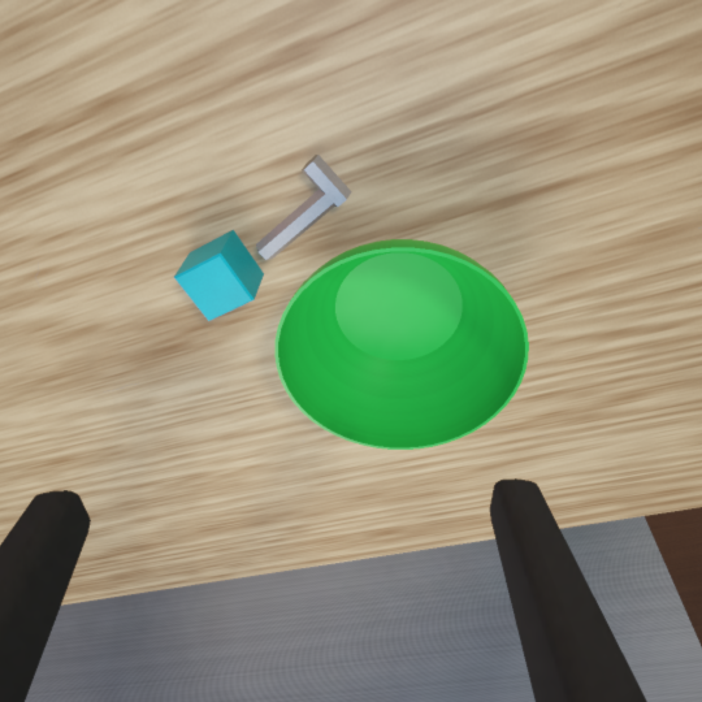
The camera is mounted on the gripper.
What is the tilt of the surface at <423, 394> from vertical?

32 degrees.

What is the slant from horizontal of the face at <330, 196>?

1 degree.

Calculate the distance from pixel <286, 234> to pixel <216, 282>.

3 cm.

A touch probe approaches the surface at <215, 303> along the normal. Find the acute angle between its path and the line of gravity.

0 degrees.

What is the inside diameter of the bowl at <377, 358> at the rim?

9 cm.

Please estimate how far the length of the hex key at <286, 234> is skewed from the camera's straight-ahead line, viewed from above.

44 degrees.

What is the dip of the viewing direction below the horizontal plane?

53 degrees.

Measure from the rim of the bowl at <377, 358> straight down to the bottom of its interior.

4 cm.

